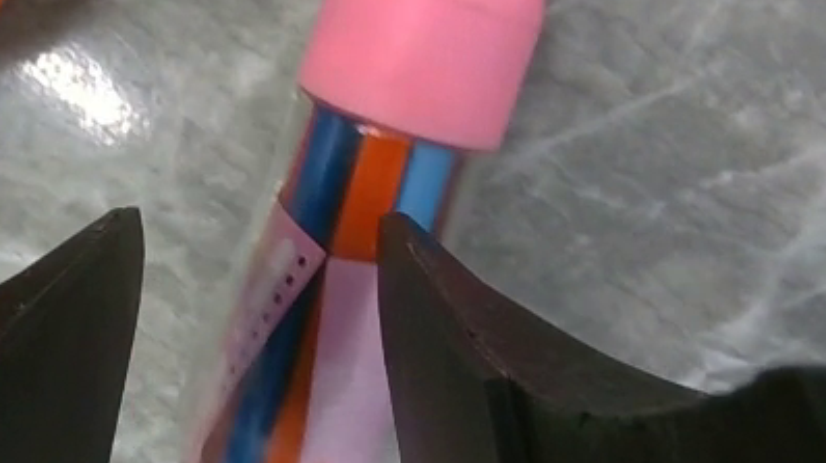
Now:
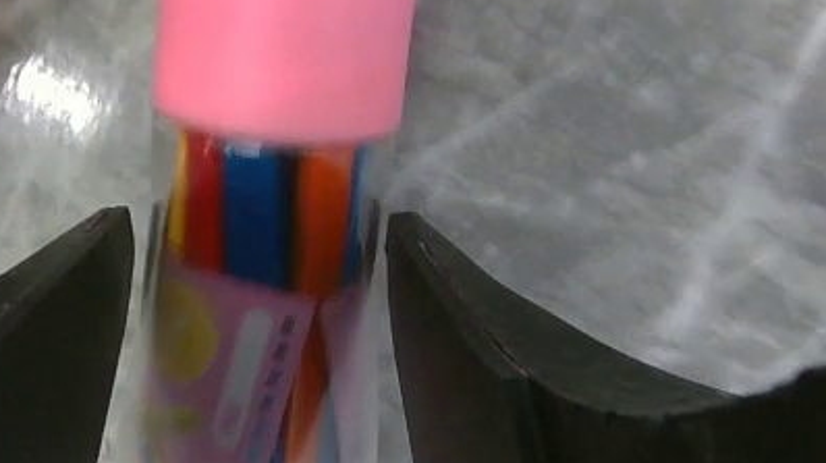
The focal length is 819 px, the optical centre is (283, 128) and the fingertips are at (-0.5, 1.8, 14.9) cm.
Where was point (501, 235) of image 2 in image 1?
[594, 228]
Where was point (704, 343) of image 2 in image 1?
[762, 354]
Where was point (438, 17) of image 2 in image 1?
[570, 26]
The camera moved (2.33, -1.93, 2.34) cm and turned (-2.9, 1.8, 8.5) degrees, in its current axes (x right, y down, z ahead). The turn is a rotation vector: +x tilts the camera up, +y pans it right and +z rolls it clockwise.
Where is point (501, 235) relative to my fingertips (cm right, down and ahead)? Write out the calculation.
Match in image 1: (594, 228)
Lens distortion: small
With the camera's turn undone = (594, 228) rotated by (2.9, -1.8, -8.5) degrees = (572, 141)
Disparity in y = 141 - 235 = -94 px
Pixels from centre = 141 - 128 = 13 px
Depth = (focal length * move down - pixels from centre * move ahead) / disparity = (819 * (-1.93) - 13 * 2.34) / (-94) = (-1580.67 - 30.42) / (-94) = -1611.09 / (-94) = 17.1 cm
Right of the camera = (x - centre x) * depth / focal length = (501 - 283) * 17.1 / 819 = 4.6 cm
Down from the camera = (y - centre y) * depth / focal length = (235 - 128) * 17.1 / 819 = 2.2 cm
Offset = (right, down, depth) - fingertips = (4.6, 2.2, 17.1) - (-0.5, 1.8, 14.9) = (5.1, 0.4, 2.2) cm
Would closing now pinch that exact spot? no
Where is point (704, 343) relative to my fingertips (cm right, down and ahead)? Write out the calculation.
Match in image 1: (762, 354)
Lens distortion: small
With the camera's turn undone = (762, 354) rotated by (2.9, -1.8, -8.5) degrees = (748, 238)
Disparity in y = 238 - 343 = -105 px
Pixels from centre = 238 - 128 = 110 px
Depth = (focal length * move down - pixels from centre * move ahead) / disparity = (819 * (-1.93) - 110 * 2.34) / (-105) = (-1580.67 - 257.4) / (-105) = -1838.07 / (-105) = 17.5 cm
Right of the camera = (x - centre x) * depth / focal length = (704 - 283) * 17.5 / 819 = 9.0 cm
Down from the camera = (y - centre y) * depth / focal length = (343 - 128) * 17.5 / 819 = 4.6 cm
Offset = (right, down, depth) - fingertips = (9.0, 4.6, 17.5) - (-0.5, 1.8, 14.9) = (9.5, 2.8, 2.6) cm
Would closing now pinch that exact spot? no
